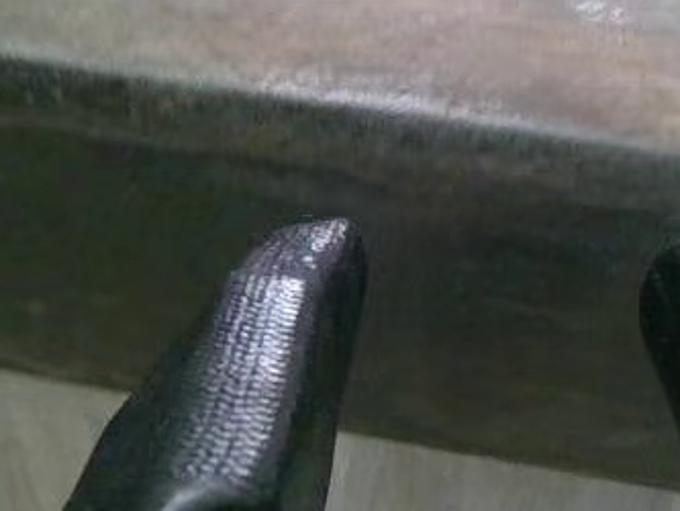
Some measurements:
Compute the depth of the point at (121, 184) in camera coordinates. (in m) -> approx. 0.14 m
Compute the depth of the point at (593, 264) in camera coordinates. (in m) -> approx. 0.12 m
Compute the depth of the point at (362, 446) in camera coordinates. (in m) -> approx. 0.20 m
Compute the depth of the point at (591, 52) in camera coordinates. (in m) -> approx. 0.13 m
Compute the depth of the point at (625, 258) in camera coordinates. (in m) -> approx. 0.12 m
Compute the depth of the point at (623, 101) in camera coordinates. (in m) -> approx. 0.12 m
